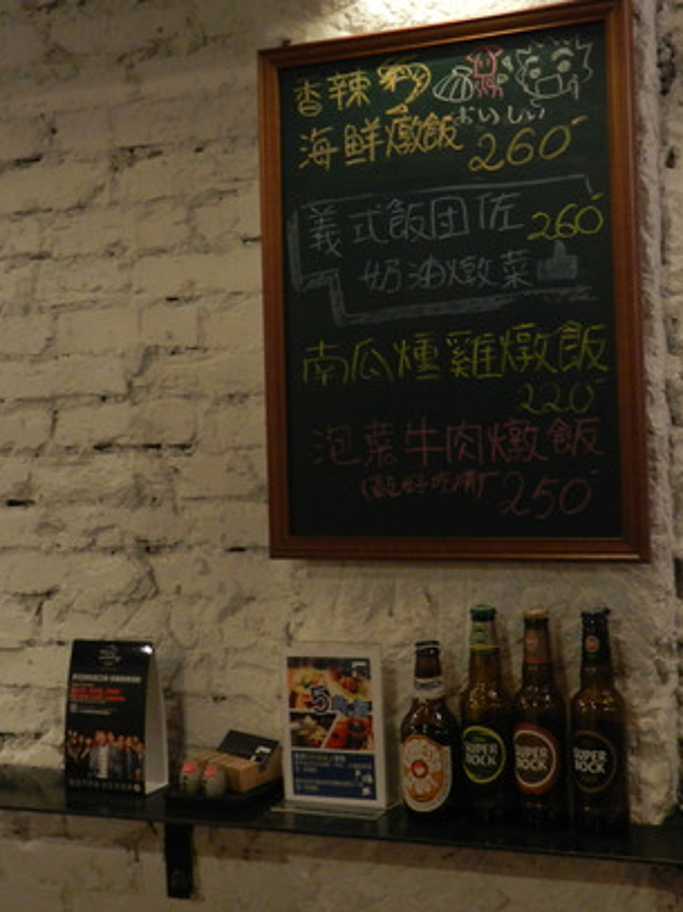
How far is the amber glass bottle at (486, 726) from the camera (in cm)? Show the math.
Edges: (485, 605), (487, 821)
Real size ≈ 24.3 cm
Size in the image = √((487 − 485)² + (821 − 605)²) = 216 px
Focal length ≈ 1320 px
Distance from the camera = focal length × real size / size in the image = 1320 × 24.3 / 216 = 148.5 cm
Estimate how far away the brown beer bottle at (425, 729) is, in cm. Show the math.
Edges: (429, 640), (428, 818)
Real size ≈ 20.2 cm
Size in the image = √((429 − 428)² + (818 − 640)²) = 178 px
Distance from the camera = focal length × real size / size in the image = 1320 × 20.2 / 178 = 149.8 cm
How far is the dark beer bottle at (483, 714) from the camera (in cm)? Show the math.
Edges: (485, 606), (487, 820)
Real size ≈ 24.1 cm
Size in the image = √((487 − 485)² + (820 − 606)²) = 214 px
Distance from the camera = focal length × real size / size in the image = 1320 × 24.1 / 214 = 148.7 cm
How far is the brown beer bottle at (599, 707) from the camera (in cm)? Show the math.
Edges: (595, 611), (603, 833)
Real size ≈ 24.1 cm
Size in the image = √((603 − 595)² + (833 − 611)²) = 222 px
Distance from the camera = focal length × real size / size in the image = 1320 × 24.1 / 222 = 143.3 cm
